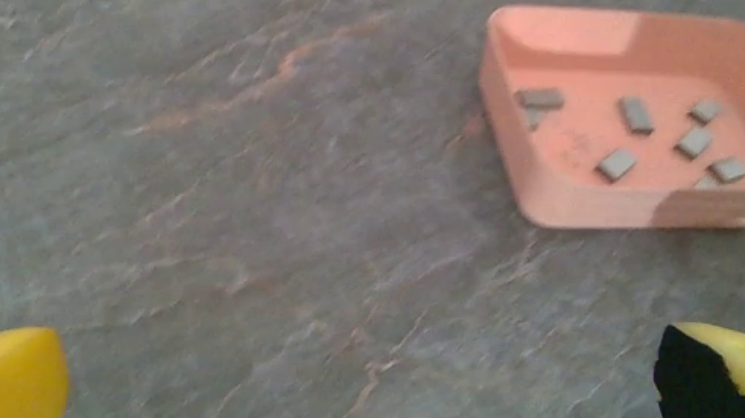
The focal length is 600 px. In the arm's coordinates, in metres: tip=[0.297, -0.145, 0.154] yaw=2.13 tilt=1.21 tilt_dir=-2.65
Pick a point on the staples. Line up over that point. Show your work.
Staples: at (618, 164)
Going straight down, the gripper lands: below the picture
Offset right in the picture ≈ 0.164 m
Offset up in the picture ≈ 0.172 m
Picture right, in the arm's axes = (cos(yaw), sin(yaw)) = (cos(2.13), sin(2.13)) = (-0.531, 0.848)
Picture up, in the arm's axes = (-sin(yaw), cos(yaw)) = (-0.848, -0.531)
Move = offset right × picture right + offset up × picture up = 0.164 × (-0.531, 0.848) + 0.172 × (-0.848, -0.531) = (-0.233, 0.048) m
New position = tip + move = (0.297, -0.145) + (-0.233, 0.048) = (0.064, -0.097) m
Length of the move = √((-0.233)² + 0.048²) = 0.238 m
Already lined up (within 0.02 m)? 0.238 ≥ 0.02, so no
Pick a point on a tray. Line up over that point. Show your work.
Tray: at (662, 212)
Going straight down, the gripper lands: below the picture
Offset right in the picture ≈ 0.167 m
Offset up in the picture ≈ 0.131 m
Picture right, in the arm's axes = (cos(yaw), sin(yaw)) = (cos(2.13), sin(2.13)) = (-0.531, 0.848)
Picture up, in the arm's axes = (-sin(yaw), cos(yaw)) = (-0.848, -0.531)
Move = offset right × picture right + offset up × picture up = 0.167 × (-0.531, 0.848) + 0.131 × (-0.848, -0.531) = (-0.200, 0.072) m
New position = tip + move = (0.297, -0.145) + (-0.200, 0.072) = (0.097, -0.073) m
Length of the move = √((-0.200)² + 0.072²) = 0.213 m
Already lined up (within 0.02 m)? 0.213 ≥ 0.02, so no
